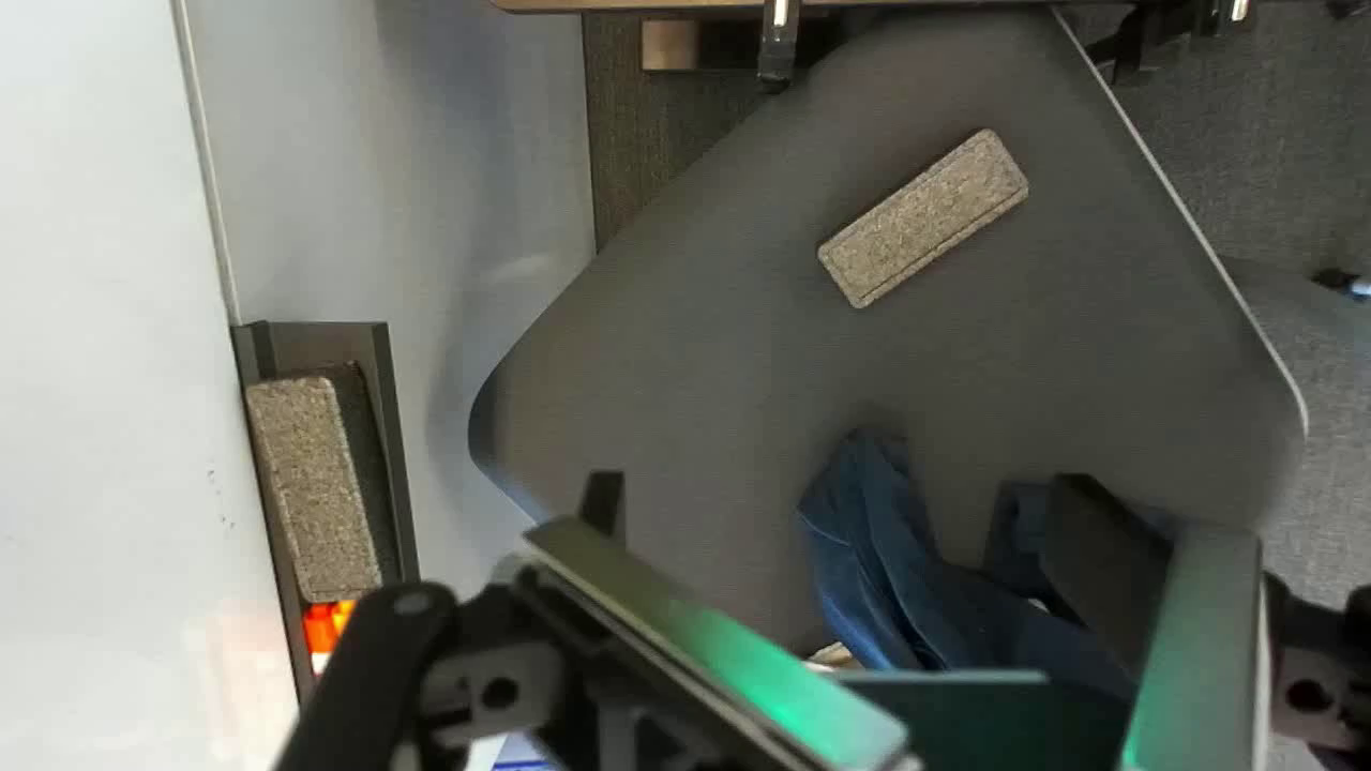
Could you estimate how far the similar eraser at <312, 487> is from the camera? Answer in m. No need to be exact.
approx. 0.45 m
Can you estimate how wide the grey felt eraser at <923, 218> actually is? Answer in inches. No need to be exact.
approx. 2 in
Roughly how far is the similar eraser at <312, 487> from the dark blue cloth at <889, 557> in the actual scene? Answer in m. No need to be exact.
approx. 0.37 m
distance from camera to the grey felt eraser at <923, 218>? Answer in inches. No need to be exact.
approx. 20 in
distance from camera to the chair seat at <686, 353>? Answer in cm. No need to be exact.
approx. 56 cm
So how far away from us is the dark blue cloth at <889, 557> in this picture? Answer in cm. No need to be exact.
approx. 55 cm
